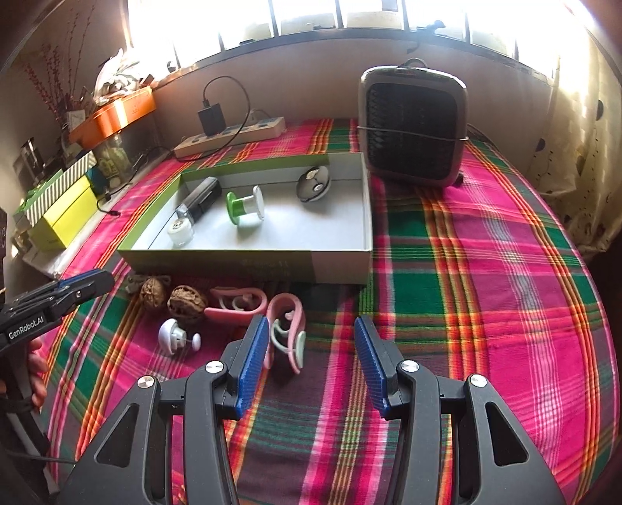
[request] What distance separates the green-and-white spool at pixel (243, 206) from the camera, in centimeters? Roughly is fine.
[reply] About 21 cm
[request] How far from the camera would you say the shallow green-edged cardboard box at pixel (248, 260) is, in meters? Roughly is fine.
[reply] About 0.16 m
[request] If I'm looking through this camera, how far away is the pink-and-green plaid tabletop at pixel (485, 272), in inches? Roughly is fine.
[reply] About 6 in
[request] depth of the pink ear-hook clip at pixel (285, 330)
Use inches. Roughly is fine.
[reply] About 5 in
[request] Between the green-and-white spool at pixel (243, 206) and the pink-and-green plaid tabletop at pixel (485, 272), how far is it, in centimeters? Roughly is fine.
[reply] About 22 cm
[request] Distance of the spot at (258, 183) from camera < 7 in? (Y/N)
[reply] N
